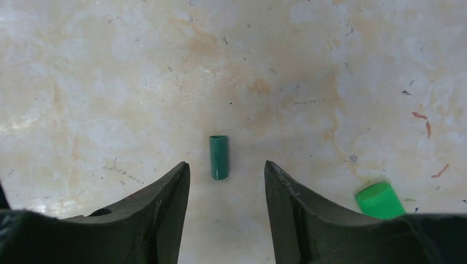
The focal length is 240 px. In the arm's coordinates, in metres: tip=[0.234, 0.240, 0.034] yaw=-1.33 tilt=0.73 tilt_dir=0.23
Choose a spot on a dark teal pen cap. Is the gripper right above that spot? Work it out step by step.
Dark teal pen cap: at (218, 140)
Spot straight below the gripper: (227, 158)
Offset right in the image ≈ -0.006 m
Offset up in the image ≈ 0.014 m
Image right, in the arm's axes = (cos(yaw), sin(yaw)) = (cos(-1.33), sin(-1.33)) = (0.238, -0.971)
Image up, in the arm's axes = (-sin(yaw), cos(yaw)) = (0.971, 0.238)
Move = offset right × image right + offset up × image up = -0.006 × (0.238, -0.971) + 0.014 × (0.971, 0.238) = (0.012, 0.009) m
Goal = tip + move = (0.234, 0.240) + (0.012, 0.009) = (0.246, 0.249) m
Distance to move = √(0.012² + 0.009²) = 0.015 m
Lined up (within 0.02 m)? 0.015 < 0.02, so yes
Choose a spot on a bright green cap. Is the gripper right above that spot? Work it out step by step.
Bright green cap: at (378, 202)
Spot straight below the gripper: (227, 158)
Offset right in the image ≈ 0.105 m
Offset up in the image ≈ -0.029 m
Image right, in the arm's axes = (cos(yaw), sin(yaw)) = (cos(-1.33), sin(-1.33)) = (0.238, -0.971)
Image up, in the arm's axes = (-sin(yaw), cos(yaw)) = (0.971, 0.238)
Move = offset right × image right + offset up × image up = 0.105 × (0.238, -0.971) + (-0.029) × (0.971, 0.238) = (-0.003, -0.109) m
Goal = tip + move = (0.234, 0.240) + (-0.003, -0.109) = (0.231, 0.131) m
Distance to move = √((-0.003)² + (-0.109)²) = 0.109 m
Lined up (within 0.02 m)? 0.109 ≥ 0.02, so no
